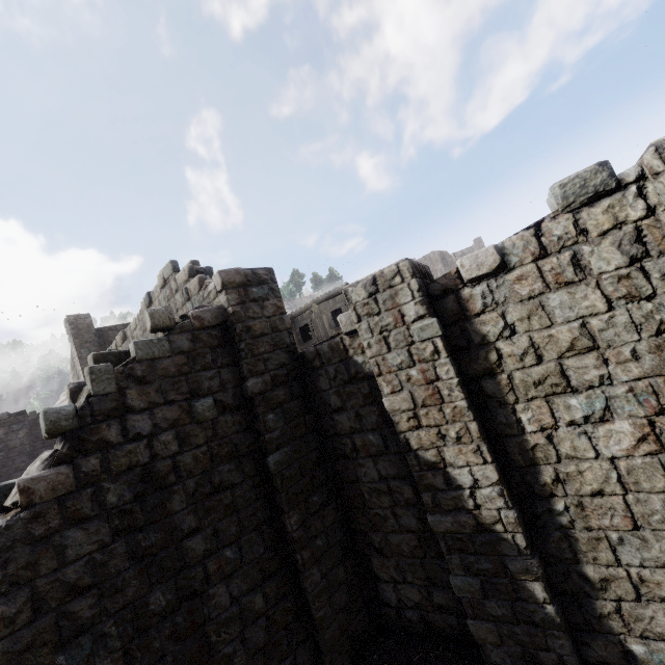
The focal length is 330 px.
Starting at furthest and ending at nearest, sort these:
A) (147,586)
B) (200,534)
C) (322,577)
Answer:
1. (322,577)
2. (200,534)
3. (147,586)

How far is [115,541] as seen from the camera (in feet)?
15.1

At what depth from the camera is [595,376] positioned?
4.47 metres

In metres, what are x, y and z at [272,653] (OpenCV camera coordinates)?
(-0.97, 5.22, 5.42)

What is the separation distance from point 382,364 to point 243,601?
4.44 m

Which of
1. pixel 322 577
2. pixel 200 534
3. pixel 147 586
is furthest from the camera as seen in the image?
pixel 322 577

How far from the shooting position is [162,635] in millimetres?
4602

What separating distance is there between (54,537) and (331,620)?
464cm

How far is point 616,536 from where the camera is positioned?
14.7ft

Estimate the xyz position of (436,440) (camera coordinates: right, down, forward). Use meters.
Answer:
(1.65, 1.70, 5.24)

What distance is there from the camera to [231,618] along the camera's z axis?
5.19m

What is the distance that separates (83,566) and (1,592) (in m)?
0.76

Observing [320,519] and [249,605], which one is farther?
[320,519]

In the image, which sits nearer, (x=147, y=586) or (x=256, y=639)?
(x=147, y=586)

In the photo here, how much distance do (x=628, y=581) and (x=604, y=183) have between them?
5.26 meters

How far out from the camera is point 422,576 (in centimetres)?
597

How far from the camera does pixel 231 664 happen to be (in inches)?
197

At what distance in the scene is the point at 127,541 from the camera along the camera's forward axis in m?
4.67

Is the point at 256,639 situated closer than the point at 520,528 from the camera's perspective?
No

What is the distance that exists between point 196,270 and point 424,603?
28.1 ft

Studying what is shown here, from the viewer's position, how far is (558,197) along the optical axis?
4504 mm

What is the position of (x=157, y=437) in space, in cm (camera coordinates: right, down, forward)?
(-278, 167, 528)

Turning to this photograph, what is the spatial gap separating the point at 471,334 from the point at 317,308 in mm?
13410
